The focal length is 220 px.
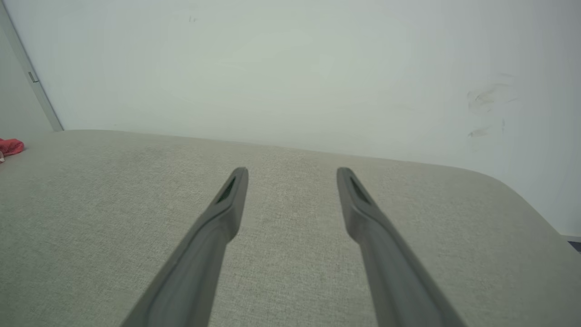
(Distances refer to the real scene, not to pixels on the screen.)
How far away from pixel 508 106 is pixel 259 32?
2.078 feet

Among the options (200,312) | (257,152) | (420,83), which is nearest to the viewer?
(200,312)

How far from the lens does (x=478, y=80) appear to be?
1.655 feet

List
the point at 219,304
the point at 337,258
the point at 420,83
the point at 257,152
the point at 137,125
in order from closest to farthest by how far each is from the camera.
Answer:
the point at 219,304, the point at 337,258, the point at 257,152, the point at 420,83, the point at 137,125

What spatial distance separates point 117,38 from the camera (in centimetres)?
62.1

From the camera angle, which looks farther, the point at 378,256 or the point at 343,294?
the point at 343,294

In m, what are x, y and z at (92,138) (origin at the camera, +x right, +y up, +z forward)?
(-0.466, 0.053, 0.509)

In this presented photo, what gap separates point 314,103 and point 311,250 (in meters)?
0.441

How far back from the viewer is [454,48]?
48.6 cm

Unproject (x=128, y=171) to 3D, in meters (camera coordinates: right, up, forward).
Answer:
(-0.272, -0.019, 0.369)

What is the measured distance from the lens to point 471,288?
217mm

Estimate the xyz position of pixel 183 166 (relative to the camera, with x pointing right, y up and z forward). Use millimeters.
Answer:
(-187, -10, 388)

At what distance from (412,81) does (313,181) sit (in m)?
0.385

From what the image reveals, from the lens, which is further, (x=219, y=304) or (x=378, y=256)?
(x=219, y=304)

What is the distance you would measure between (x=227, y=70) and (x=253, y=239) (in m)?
0.501

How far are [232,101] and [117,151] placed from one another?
0.315m

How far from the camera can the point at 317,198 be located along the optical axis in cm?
32.2

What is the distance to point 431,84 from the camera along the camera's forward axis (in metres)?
0.529

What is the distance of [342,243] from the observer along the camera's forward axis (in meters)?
0.257

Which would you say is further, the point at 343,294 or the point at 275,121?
the point at 275,121

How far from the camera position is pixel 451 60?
49.8 centimetres

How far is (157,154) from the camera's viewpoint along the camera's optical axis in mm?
428

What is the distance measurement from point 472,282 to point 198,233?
286 millimetres
